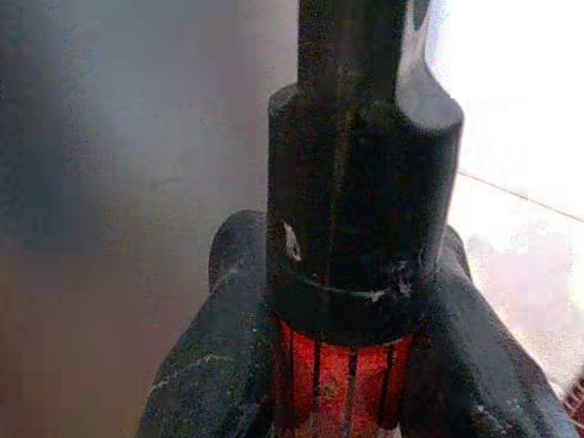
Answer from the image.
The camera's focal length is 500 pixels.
Give the depth of the spot at column 232, row 255 relative to the camera.
A: 4.8 in
B: 3.3 in
C: 2.2 in
B
Depth reading at the spot at column 380, row 434?
A: 1.6 in
B: 0.9 in
C: 3.1 in
C
What's the range from the camera to the spot at column 436, row 340?
A: 1.7 in
B: 2.5 in
B
Please estimate how far the spot at column 358, row 417 lies from the spot at column 563, row 117.
A: 18.3 in
B: 38.7 in
A
Are the camera and the spot at column 435, row 91 separated by more than 1 in?
A: No
B: Yes
B
Is the spot at column 568, row 231 less than 26 in out from the lens?
A: No
B: Yes
B
